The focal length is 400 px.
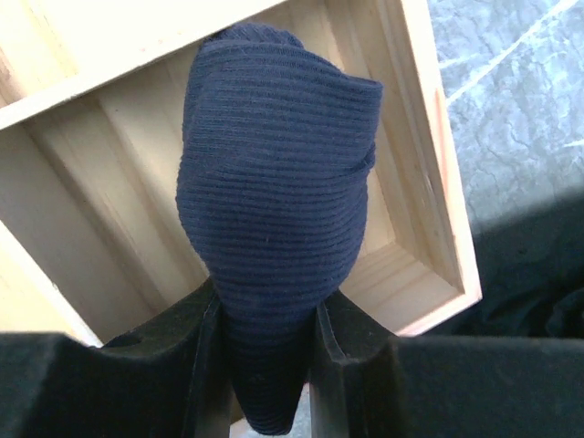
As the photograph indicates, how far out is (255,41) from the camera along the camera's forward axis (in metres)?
0.081

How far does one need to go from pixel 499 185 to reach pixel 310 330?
0.444ft

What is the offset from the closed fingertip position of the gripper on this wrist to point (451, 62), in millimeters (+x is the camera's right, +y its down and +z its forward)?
(70, -81, 8)

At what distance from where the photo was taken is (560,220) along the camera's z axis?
0.204 m

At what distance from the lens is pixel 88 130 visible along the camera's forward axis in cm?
12.7

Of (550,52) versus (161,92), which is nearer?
(161,92)

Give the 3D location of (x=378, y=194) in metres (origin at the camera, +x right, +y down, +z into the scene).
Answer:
(0.036, -0.010, 0.165)

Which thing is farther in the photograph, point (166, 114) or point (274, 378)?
point (166, 114)

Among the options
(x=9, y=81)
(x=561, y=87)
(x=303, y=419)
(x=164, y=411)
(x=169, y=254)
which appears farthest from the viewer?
(x=303, y=419)

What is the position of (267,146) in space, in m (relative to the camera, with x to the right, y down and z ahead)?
(-0.005, -0.015, 0.084)

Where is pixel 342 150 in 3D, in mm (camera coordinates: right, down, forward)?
(11, -15, 88)

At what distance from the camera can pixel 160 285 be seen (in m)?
0.154

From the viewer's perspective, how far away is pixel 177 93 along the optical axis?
131mm

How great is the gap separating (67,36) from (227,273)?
88mm

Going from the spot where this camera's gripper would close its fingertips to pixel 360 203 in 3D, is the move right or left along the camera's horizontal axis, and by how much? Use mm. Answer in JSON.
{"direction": "right", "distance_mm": 24}

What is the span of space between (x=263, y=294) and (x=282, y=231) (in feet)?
0.054

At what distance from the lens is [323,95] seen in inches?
3.27

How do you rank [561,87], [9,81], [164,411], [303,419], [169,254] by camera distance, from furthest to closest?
[303,419], [561,87], [169,254], [9,81], [164,411]

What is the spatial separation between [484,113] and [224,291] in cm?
14.0

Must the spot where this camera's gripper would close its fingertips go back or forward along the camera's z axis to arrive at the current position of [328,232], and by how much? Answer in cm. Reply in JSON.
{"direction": "back", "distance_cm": 5.6}

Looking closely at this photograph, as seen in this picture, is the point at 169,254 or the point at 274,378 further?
the point at 169,254

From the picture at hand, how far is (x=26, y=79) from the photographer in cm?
11.7

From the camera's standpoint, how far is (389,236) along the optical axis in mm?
173

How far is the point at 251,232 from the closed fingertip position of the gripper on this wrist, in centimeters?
6.2

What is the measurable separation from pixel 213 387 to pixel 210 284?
3.3 centimetres

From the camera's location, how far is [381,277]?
6.35 inches
